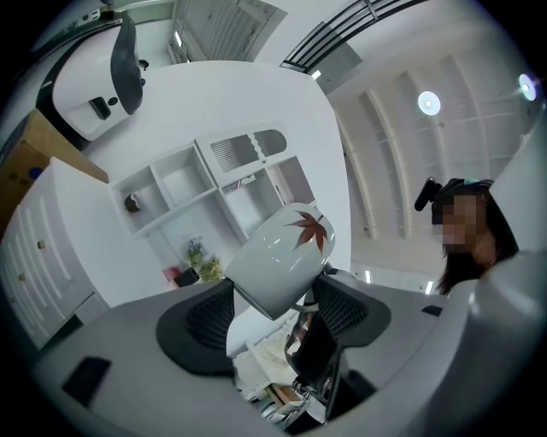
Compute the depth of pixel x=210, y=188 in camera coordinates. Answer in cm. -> About 73.4 centimeters from the camera.
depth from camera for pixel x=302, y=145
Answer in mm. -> Roughly 1377 millimeters from the viewpoint.
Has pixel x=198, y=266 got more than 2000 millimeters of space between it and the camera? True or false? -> False
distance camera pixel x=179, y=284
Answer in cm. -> It's 61.2 centimeters away.
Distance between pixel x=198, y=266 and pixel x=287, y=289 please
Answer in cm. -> Estimated: 88.6 centimeters.
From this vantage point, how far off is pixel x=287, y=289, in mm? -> That's 84 millimeters.
